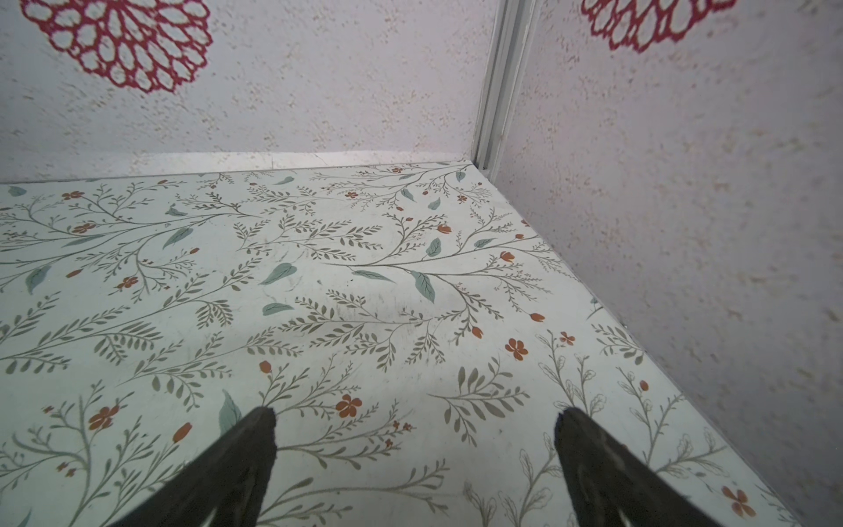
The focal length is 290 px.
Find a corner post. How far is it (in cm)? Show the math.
Position in the image: (499, 91)
Opposite edges: (483, 83), (519, 92)
Apparent size = √((519 - 483)² + (92 - 83)²) = 37 px
Real size ≈ 5.8 cm
Depth = focal length · real size / apparent size = 290 · 5.8 / 37 = 45.5 cm
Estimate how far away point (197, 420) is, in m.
0.175
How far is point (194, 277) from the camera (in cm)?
25.5
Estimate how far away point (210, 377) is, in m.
0.194
